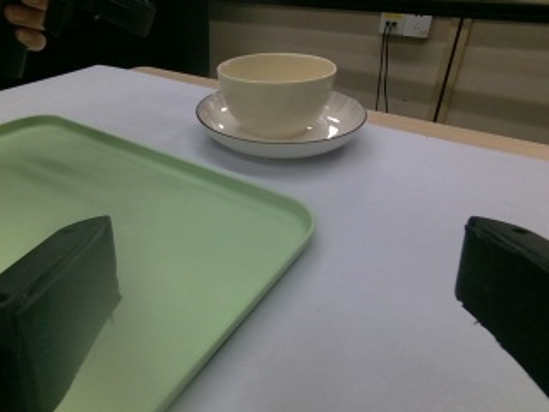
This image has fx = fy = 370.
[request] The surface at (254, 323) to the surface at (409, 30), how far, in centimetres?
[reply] approx. 144.4 cm
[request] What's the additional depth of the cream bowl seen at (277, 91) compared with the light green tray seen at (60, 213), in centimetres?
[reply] approx. 5.8 cm
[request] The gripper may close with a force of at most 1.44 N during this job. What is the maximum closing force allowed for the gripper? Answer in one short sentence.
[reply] The gripper may close with at most 1.44 N.
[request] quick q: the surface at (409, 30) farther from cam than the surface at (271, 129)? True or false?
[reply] true
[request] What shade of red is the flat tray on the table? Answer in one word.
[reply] Green
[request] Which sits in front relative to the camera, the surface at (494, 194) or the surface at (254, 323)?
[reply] the surface at (254, 323)
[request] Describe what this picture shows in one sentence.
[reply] A cream bowl on a shiny saucer and a light green tray sit on a white-covered table, with dark gripper fingers at the sides.
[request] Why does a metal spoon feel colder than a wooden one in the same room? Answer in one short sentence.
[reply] Metal conducts heat away from your hand faster than wood does.
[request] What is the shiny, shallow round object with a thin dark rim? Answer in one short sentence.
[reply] It is a saucer or small plate.
